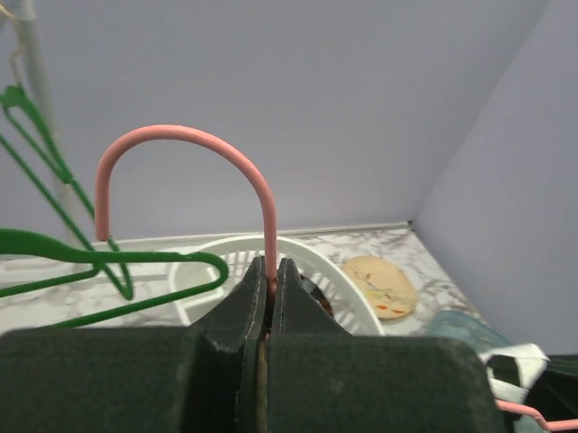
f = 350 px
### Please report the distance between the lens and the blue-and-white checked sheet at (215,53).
not in view

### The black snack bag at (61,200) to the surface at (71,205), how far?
no black snack bag in this image

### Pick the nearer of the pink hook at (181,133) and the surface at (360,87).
the pink hook at (181,133)

